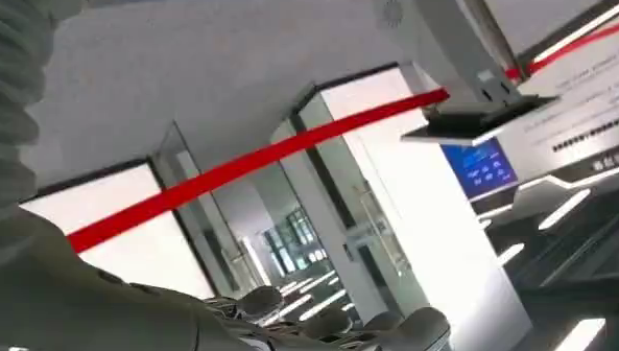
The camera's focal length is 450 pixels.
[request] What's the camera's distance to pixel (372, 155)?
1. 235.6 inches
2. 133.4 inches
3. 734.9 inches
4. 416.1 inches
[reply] 2. 133.4 inches
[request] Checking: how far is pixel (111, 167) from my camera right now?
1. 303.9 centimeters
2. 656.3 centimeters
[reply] 1. 303.9 centimeters
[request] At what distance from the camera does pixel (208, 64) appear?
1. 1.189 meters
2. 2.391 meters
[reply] 2. 2.391 meters
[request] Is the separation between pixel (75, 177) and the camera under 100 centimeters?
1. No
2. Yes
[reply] 1. No
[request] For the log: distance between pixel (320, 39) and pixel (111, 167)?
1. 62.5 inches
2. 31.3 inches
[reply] 1. 62.5 inches
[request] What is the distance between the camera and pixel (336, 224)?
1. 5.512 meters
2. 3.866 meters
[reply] 2. 3.866 meters
